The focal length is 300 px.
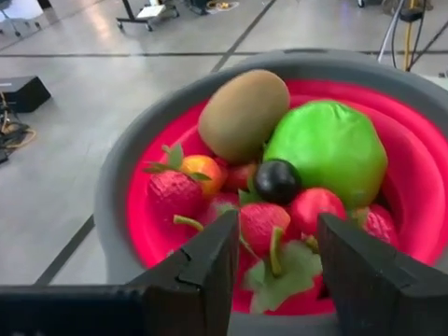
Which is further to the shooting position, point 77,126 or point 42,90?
point 42,90

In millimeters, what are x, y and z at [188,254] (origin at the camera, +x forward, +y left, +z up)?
(73, 8, -21)

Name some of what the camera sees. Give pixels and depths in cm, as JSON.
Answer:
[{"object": "brown kiwi", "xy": [241, 111], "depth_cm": 19.6}, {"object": "black berry", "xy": [277, 179], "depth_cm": 14.9}, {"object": "bright green fruit", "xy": [328, 149], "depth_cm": 16.0}]

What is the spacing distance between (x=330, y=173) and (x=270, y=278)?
0.07 m

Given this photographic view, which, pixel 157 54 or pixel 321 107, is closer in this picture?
pixel 321 107

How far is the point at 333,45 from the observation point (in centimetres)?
254.6

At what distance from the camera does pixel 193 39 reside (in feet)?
10.32

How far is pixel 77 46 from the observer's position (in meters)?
3.60

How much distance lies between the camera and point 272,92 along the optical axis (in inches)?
8.01

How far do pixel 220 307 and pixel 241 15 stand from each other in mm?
3798

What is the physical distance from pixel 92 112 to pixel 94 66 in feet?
2.88

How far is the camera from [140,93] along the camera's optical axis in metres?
2.51

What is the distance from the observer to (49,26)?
14.173 feet

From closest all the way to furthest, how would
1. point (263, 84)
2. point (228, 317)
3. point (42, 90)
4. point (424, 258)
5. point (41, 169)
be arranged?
point (228, 317)
point (424, 258)
point (263, 84)
point (41, 169)
point (42, 90)

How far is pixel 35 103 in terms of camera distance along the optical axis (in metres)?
2.60

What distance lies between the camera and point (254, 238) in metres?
0.13

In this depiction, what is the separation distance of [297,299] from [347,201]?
0.07 metres

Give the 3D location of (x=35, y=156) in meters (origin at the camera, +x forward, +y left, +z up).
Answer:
(2.154, 1.275, 0.078)
